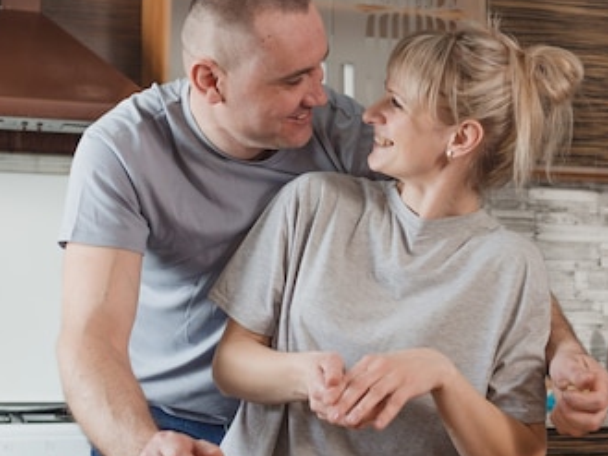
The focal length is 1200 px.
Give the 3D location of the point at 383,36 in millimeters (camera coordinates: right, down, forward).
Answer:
(213, -516, 3202)

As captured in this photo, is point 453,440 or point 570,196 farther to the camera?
point 570,196

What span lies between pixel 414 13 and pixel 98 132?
5.13 ft

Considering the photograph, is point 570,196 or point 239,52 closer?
point 239,52

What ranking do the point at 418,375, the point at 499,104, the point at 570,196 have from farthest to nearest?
1. the point at 570,196
2. the point at 499,104
3. the point at 418,375

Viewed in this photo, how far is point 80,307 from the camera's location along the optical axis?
1662mm

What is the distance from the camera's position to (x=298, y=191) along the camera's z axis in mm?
1716

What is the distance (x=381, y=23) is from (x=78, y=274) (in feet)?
5.56

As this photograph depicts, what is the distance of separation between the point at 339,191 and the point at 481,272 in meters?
0.24

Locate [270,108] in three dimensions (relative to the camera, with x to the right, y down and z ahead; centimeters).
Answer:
(-5, -19, 187)

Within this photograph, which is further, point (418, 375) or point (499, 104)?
point (499, 104)

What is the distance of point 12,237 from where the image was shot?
126 inches

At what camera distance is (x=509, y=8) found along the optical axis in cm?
334

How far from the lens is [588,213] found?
3751 mm

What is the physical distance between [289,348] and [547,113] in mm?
551

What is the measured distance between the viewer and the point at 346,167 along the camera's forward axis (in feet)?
6.60

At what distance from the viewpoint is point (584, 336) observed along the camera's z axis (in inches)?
146

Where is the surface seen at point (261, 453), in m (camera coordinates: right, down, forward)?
(-0.06, 0.30, 1.62)

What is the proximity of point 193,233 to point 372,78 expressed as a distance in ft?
4.55

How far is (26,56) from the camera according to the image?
2.97 metres

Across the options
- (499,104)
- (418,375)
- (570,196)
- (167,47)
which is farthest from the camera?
(570,196)

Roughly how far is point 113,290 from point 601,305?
2358 millimetres

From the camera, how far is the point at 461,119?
5.68 ft
